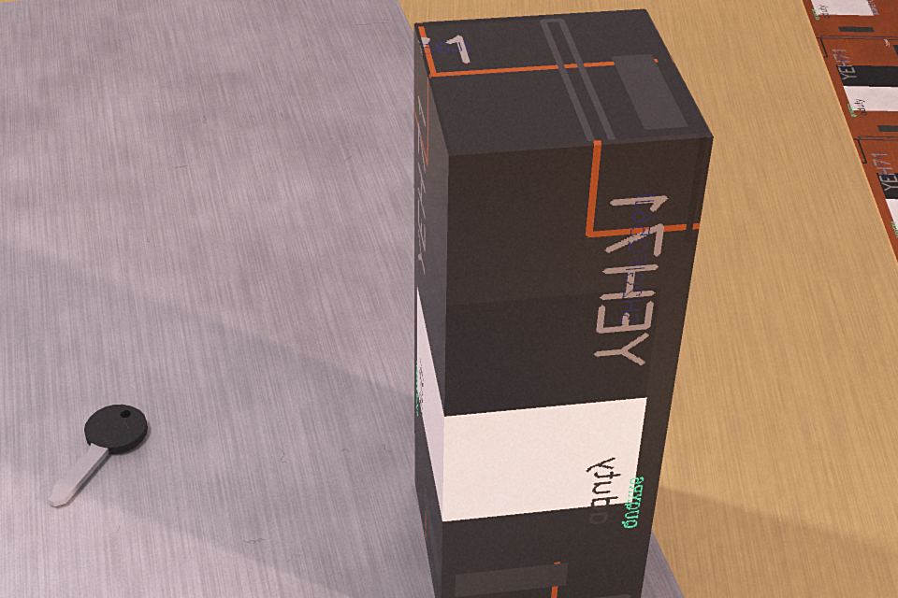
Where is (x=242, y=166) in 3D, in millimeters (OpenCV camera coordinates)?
(-97, -62, 666)

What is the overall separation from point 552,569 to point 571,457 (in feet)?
0.17

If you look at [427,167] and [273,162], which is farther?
[273,162]

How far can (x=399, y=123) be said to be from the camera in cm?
69.6

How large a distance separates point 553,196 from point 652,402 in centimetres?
8.3

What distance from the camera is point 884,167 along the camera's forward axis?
2303mm

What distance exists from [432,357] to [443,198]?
0.235ft

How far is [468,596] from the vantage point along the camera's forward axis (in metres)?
0.45

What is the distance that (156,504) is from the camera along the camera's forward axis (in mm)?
504

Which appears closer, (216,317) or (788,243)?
(216,317)

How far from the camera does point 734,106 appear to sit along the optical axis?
0.72 metres

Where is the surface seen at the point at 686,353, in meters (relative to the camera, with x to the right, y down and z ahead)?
(0.095, 0.022, 0.572)

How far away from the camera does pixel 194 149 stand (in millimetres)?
676

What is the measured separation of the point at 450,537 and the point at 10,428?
7.58 inches

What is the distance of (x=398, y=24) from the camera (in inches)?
30.41

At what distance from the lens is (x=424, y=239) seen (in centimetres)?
41.4

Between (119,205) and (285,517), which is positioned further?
(119,205)
